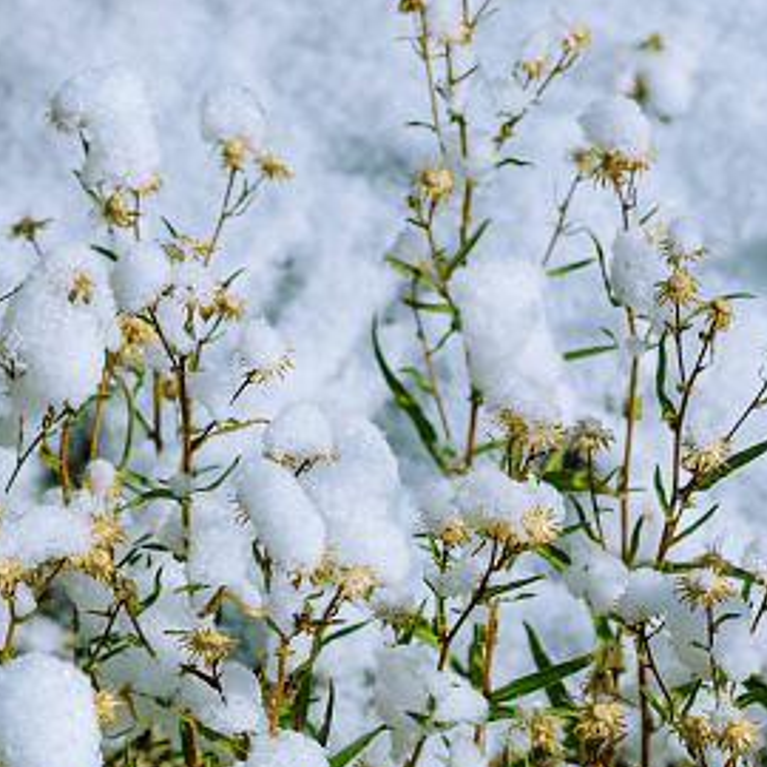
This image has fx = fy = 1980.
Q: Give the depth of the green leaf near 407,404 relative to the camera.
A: 27.0 in.
